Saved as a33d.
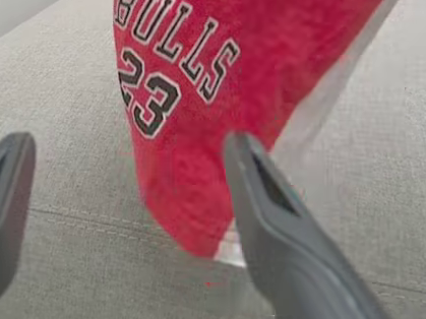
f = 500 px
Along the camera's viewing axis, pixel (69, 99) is 367 mm out.
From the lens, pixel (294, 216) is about 82 mm away.
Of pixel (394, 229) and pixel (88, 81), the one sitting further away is pixel (88, 81).
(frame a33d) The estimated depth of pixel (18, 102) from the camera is 366 mm.
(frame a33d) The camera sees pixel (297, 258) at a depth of 75 mm.
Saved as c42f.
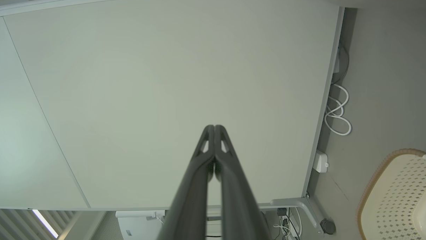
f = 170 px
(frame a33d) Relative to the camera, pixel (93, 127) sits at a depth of 341 mm.
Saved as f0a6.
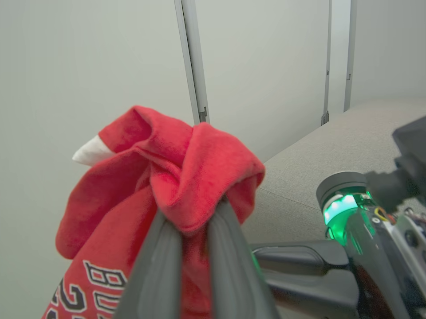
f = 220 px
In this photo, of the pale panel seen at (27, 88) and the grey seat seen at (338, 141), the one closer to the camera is the pale panel.
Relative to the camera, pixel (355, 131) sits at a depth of 712 mm.
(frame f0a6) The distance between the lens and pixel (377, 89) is 1271 mm.
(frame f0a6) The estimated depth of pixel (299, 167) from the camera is 579 mm.
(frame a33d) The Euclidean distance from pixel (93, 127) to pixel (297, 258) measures 285 mm.
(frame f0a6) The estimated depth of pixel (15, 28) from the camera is 363 mm.
